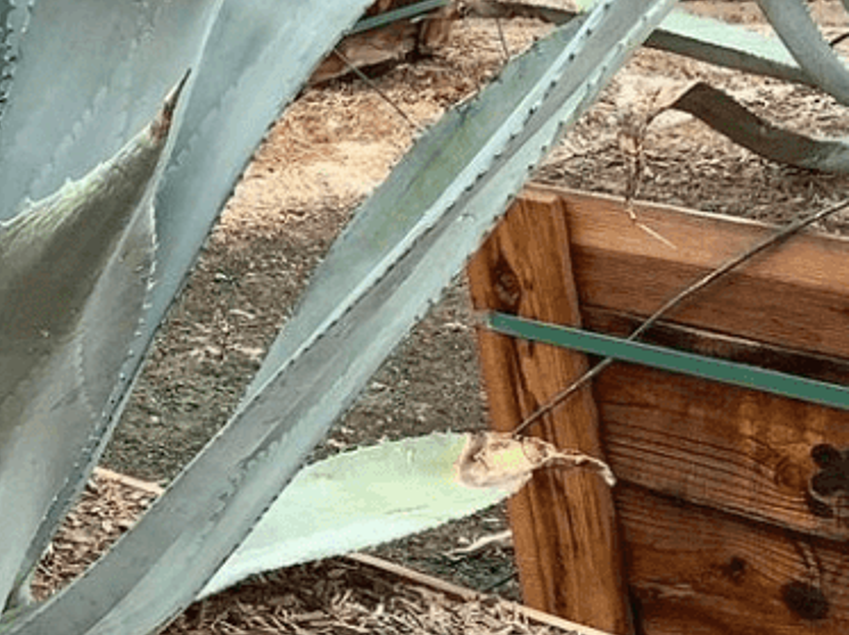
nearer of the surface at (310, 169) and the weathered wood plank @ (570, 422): the weathered wood plank @ (570, 422)
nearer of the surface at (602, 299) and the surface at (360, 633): the surface at (360, 633)
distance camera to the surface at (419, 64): 635 cm
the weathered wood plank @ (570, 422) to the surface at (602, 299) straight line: 13 cm
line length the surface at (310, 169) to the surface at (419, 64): 60 cm
